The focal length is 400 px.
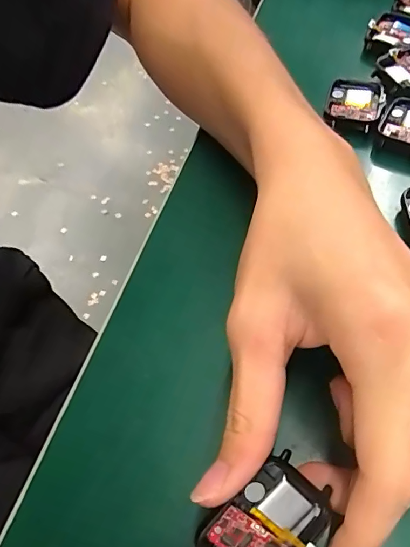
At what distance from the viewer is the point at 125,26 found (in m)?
0.33

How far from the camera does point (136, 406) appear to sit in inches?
7.22

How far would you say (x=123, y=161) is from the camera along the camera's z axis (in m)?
1.51

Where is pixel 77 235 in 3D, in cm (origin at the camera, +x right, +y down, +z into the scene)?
(-34.0, -8.1, 133.4)

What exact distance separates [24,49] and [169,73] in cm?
8.0

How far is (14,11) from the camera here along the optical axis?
0.28 metres

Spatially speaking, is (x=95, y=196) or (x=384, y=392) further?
(x=95, y=196)

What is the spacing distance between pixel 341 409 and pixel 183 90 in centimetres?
22.4

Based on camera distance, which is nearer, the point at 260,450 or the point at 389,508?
the point at 389,508

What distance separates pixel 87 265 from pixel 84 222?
17.9cm

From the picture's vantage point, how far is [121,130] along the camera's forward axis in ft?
5.28

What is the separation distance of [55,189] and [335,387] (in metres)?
1.43

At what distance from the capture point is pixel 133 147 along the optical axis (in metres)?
1.53

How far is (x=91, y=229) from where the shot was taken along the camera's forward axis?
134.3 centimetres

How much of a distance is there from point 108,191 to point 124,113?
38.9cm

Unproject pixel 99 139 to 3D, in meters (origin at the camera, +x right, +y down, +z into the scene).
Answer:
(-0.315, -0.419, 1.588)

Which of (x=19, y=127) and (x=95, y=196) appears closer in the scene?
(x=95, y=196)

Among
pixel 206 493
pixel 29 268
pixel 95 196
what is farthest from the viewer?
pixel 95 196

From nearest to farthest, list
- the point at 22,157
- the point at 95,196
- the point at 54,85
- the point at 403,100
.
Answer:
the point at 403,100
the point at 54,85
the point at 95,196
the point at 22,157

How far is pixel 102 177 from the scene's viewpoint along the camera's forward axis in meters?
1.49

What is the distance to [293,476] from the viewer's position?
130 mm

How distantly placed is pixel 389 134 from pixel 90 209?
122.9cm

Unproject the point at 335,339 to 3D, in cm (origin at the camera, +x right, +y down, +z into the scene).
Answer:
(4.0, 2.1, 11.3)
